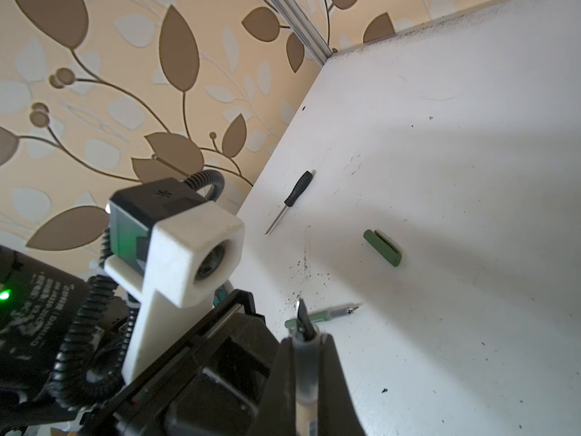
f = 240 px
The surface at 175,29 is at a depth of twenty-one inches.
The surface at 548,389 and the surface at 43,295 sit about twelve inches from each other.
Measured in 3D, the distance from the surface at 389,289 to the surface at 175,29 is twenty-five inches.
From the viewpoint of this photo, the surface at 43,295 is five inches away.
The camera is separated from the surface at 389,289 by eleven inches.
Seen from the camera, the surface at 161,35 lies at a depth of twenty-one inches.
